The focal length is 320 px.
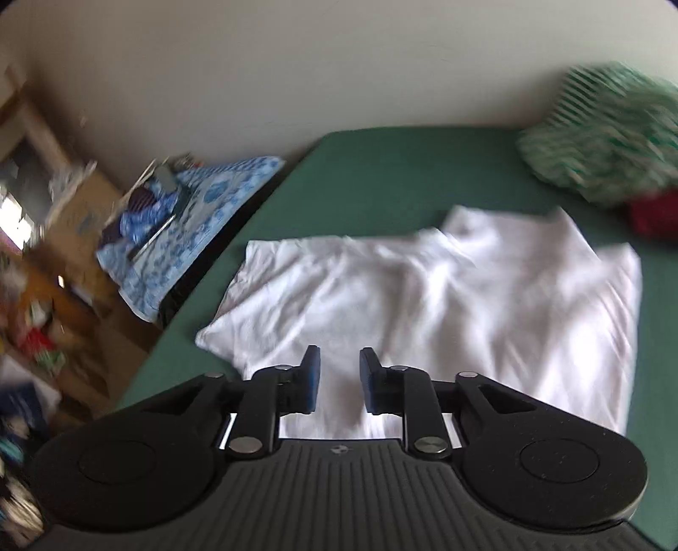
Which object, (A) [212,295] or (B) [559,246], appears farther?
(A) [212,295]

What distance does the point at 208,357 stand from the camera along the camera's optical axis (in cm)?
36.2

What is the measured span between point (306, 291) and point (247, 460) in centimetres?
29.1

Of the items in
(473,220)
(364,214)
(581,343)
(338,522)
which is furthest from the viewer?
(364,214)

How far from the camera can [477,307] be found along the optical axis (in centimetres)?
24.5

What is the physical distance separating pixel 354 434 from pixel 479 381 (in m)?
0.169

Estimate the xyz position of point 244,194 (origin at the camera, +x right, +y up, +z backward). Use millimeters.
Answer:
(-205, 189, -636)

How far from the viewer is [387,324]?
0.926 ft

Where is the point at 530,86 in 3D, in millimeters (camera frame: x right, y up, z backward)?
(285, 296, -344)

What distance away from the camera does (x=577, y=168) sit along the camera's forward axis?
272 millimetres

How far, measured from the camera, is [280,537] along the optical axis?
0.037m

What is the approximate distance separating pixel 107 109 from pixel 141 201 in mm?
593

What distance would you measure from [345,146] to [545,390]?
1.682 feet

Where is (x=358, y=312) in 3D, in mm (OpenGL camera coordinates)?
(18, -28, -306)

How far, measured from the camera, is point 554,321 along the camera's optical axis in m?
0.204

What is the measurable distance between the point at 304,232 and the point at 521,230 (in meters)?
0.279

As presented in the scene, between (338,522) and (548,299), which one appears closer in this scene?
(338,522)

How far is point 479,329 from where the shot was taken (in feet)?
0.766

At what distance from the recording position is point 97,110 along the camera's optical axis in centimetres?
88.5

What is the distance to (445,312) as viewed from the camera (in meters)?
0.255

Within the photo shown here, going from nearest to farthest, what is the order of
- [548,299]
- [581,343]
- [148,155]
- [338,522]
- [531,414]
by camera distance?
[338,522] < [531,414] < [581,343] < [548,299] < [148,155]

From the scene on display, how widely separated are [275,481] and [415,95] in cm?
56.3

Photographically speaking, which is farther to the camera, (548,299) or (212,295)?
(212,295)
